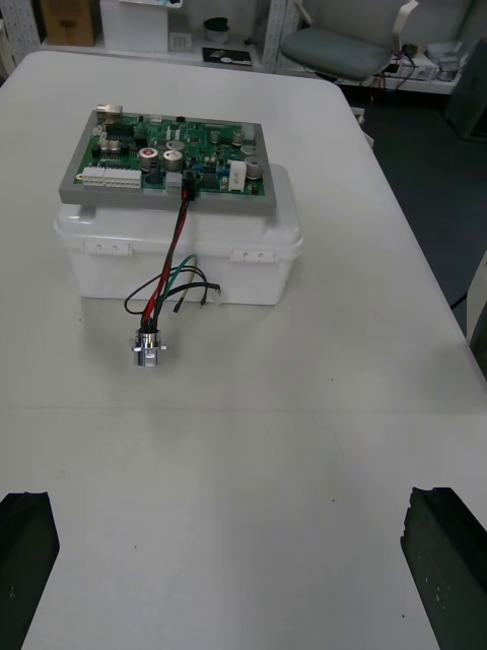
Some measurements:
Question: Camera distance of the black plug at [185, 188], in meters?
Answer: I'd estimate 0.354 meters.

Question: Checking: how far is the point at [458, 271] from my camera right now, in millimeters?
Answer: Roughly 1687 millimeters from the viewpoint.

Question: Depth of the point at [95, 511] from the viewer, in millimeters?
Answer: 319 millimeters.

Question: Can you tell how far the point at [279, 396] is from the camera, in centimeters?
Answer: Roughly 40.6 centimeters.

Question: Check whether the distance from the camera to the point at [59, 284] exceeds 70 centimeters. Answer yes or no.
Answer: No.

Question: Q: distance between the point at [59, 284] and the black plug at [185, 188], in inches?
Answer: Around 8.3 inches, point to point.

